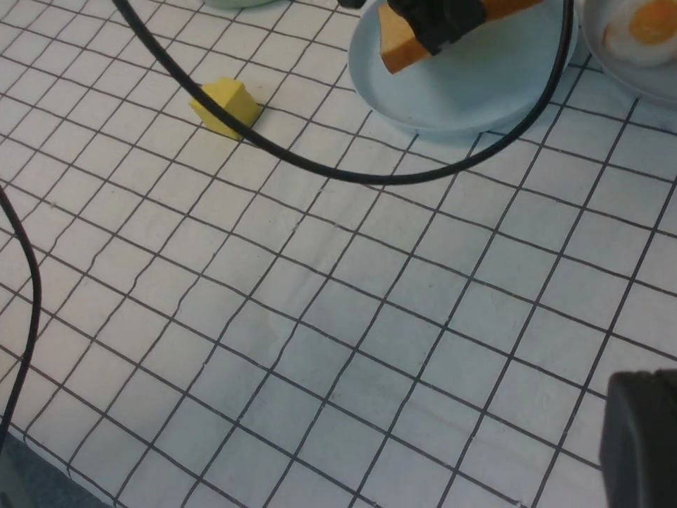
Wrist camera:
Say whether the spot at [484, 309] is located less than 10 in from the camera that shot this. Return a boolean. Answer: False
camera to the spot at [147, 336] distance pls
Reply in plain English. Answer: The spot at [147, 336] sits 20 in from the camera.
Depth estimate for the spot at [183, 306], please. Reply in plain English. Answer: The camera sees the spot at [183, 306] at a depth of 20 in.
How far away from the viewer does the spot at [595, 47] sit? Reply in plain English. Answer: The photo places the spot at [595, 47] at a depth of 19 in.
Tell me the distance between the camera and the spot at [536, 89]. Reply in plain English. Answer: From where the picture was taken, the spot at [536, 89] is about 19 in away.
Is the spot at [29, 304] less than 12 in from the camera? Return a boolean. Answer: False
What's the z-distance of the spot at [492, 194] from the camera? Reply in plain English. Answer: The z-distance from the camera to the spot at [492, 194] is 18 in.
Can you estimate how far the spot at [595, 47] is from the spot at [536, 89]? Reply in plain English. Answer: A string stretched from the spot at [536, 89] to the spot at [595, 47] would measure 2 in.
